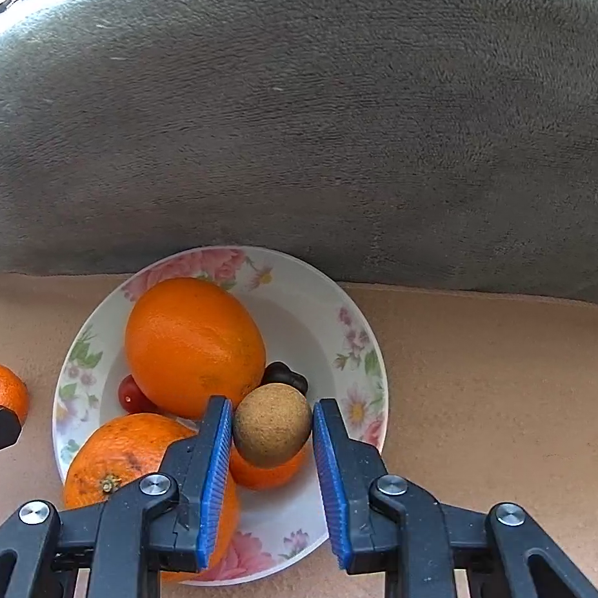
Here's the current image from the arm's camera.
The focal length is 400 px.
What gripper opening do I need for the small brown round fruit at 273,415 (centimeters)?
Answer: Roughly 2.5cm.
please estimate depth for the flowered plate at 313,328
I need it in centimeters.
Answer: Roughly 20.1cm.
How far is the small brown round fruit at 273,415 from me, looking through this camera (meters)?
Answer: Roughly 0.110m.
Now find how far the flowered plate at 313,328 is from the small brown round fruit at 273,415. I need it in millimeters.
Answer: Roughly 95mm.
